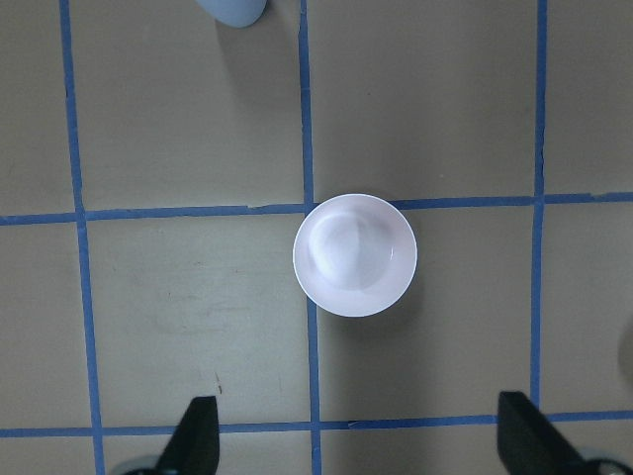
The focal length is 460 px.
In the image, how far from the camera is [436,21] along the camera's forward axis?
0.458 meters

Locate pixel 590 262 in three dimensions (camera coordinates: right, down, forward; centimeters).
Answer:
(28.6, 2.5, 48.2)

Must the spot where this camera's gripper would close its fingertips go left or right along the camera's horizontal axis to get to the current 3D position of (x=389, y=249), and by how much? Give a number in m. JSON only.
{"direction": "right", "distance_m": 0.060}

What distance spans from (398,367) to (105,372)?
0.315 meters

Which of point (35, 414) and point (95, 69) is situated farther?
point (35, 414)

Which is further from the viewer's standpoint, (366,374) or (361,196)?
(366,374)

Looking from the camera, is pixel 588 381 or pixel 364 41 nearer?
pixel 364 41

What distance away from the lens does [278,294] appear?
48.5cm

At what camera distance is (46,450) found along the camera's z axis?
19.79 inches

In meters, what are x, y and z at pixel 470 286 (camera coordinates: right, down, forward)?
(0.160, 0.050, 0.485)

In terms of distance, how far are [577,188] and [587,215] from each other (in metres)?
0.030

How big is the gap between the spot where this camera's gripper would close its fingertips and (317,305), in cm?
28.3

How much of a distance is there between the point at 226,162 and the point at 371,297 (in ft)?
0.666

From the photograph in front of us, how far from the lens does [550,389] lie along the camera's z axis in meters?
0.495

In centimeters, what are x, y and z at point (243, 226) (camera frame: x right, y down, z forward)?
(-7.9, -1.4, 47.8)

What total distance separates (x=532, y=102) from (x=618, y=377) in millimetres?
309

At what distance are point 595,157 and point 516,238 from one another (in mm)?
115

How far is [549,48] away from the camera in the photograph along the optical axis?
46.1 centimetres

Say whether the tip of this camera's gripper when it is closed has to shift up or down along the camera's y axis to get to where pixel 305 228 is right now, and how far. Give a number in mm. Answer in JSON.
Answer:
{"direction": "up", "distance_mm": 69}

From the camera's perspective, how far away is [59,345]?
49.1 cm

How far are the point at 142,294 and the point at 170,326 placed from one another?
0.044 meters

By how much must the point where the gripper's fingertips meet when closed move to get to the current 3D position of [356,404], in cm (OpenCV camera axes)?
(2.8, 12.1, 33.6)

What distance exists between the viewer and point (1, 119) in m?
0.468

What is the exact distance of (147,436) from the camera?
0.501 metres

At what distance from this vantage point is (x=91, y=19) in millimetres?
458
